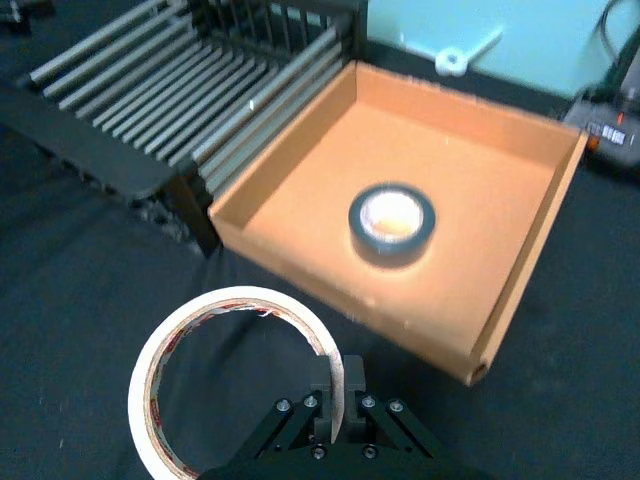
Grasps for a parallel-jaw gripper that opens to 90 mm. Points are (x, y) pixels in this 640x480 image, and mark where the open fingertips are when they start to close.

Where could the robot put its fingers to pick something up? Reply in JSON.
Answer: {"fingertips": [[335, 228], [447, 237]]}

